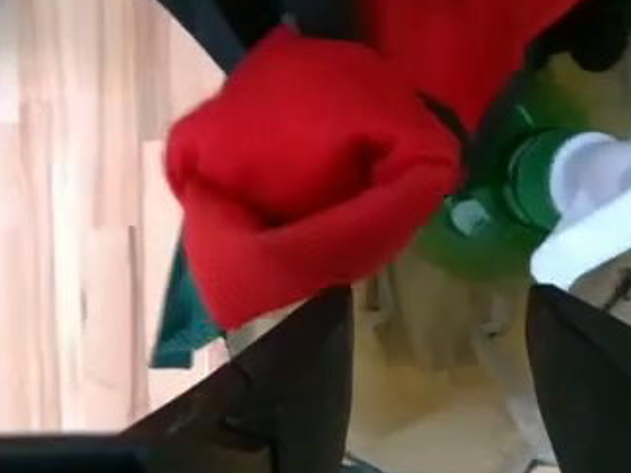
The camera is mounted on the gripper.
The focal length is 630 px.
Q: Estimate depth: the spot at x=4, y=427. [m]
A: 0.448 m
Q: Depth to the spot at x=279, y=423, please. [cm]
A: 6.5 cm
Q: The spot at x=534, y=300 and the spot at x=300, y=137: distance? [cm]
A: 5.7 cm
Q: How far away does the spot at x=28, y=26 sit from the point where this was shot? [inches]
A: 16.5 in
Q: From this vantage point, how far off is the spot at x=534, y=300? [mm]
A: 97 mm
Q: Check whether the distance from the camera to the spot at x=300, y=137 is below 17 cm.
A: Yes
